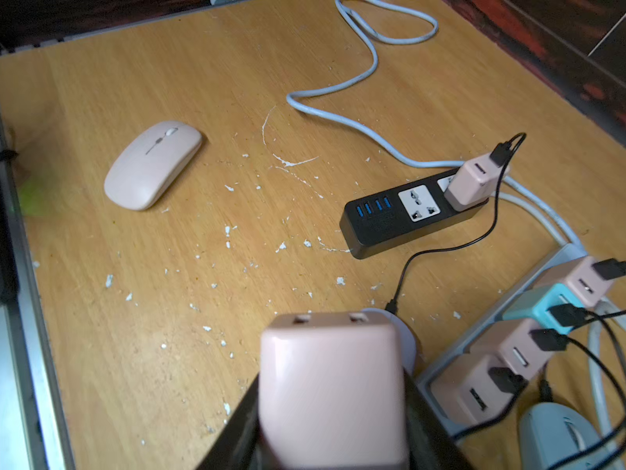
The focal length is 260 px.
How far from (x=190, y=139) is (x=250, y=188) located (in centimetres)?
8.4

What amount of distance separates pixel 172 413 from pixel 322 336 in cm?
20.3

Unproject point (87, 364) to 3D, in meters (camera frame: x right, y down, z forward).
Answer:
(-0.182, 0.097, 0.220)

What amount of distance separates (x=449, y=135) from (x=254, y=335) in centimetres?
33.7

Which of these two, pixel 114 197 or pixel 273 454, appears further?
pixel 114 197

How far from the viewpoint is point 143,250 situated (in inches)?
10.25

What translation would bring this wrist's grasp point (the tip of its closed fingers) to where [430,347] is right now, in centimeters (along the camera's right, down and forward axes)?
(10.0, 4.7, 14.4)

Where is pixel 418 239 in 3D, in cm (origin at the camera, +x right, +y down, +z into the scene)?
(11.7, 0.4, 28.3)

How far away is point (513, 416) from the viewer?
21.9cm

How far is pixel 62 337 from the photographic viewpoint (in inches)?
8.94

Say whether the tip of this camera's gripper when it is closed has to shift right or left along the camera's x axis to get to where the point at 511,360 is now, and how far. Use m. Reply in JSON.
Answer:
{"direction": "right", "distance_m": 0.123}

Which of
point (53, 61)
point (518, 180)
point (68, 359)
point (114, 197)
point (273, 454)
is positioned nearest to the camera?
point (273, 454)

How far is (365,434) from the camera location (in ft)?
0.229

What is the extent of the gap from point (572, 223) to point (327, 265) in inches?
12.03

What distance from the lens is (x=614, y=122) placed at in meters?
0.386

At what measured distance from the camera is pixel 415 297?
0.843 ft

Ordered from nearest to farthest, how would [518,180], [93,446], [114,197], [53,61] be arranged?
[93,446], [114,197], [518,180], [53,61]

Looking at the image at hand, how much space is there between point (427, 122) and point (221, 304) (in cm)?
33.7

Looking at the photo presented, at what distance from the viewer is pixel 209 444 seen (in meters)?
0.203

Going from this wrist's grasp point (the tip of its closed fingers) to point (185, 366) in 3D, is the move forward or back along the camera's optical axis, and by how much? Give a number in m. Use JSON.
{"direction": "forward", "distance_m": 0.128}

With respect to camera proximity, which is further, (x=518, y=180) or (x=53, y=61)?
(x=53, y=61)

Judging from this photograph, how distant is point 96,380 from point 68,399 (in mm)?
20

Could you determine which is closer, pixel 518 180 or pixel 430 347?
pixel 430 347

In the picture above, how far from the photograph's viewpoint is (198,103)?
1.127ft

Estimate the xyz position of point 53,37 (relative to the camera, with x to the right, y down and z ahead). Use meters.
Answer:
(-0.408, -0.290, 0.429)

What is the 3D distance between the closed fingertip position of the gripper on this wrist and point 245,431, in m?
0.035

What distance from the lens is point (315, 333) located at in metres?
0.074
